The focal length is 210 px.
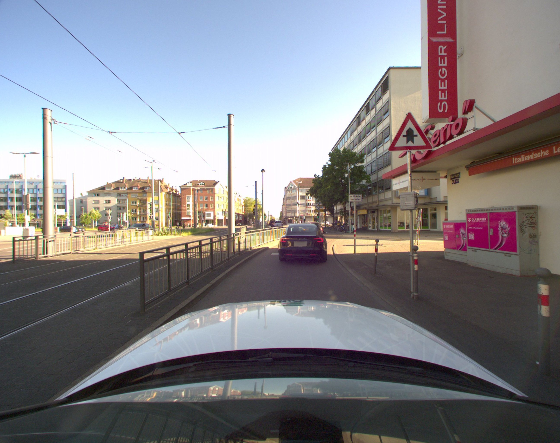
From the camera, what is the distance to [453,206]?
7689 millimetres

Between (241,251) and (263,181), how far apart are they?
5.32 m

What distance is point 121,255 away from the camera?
9.48m

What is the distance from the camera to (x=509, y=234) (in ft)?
17.5

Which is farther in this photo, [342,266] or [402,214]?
[402,214]

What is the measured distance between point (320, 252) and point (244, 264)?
2.73m

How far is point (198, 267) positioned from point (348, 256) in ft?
20.0

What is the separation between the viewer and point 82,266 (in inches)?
284

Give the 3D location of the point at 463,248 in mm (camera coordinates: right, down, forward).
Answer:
(5910, 912, 6884)

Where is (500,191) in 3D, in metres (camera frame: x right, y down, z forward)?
(6.24, -0.82, 6.05)

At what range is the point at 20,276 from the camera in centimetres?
586

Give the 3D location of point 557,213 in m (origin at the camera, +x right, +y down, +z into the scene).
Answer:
(6.27, -0.15, 4.80)

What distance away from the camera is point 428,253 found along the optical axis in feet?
29.2

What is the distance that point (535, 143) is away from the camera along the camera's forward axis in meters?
5.01

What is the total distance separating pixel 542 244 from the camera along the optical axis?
5087mm

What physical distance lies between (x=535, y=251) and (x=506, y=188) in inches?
69.6

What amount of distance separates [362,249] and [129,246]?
13766mm

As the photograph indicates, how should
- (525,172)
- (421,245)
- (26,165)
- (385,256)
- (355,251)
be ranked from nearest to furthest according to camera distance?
(525,172) < (385,256) < (355,251) < (421,245) < (26,165)

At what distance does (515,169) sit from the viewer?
563 cm

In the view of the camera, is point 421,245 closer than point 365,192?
Yes

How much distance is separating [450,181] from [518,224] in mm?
3051

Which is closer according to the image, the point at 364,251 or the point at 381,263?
the point at 381,263

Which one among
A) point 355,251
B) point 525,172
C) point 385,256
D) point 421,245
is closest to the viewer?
point 525,172
